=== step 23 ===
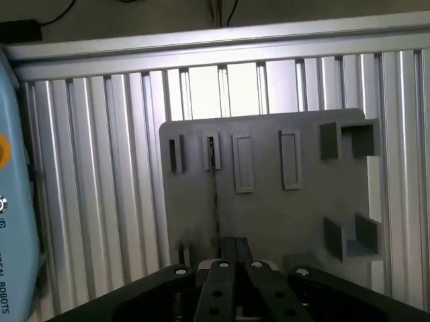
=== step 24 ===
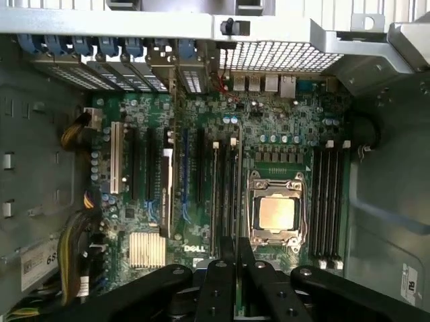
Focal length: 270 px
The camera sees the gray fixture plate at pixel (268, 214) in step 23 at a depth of 0.269 m.
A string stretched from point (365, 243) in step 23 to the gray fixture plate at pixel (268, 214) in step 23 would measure 0.095 m.
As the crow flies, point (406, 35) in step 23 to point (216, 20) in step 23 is 0.926 m.
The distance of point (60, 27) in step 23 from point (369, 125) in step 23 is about 1.271 m.
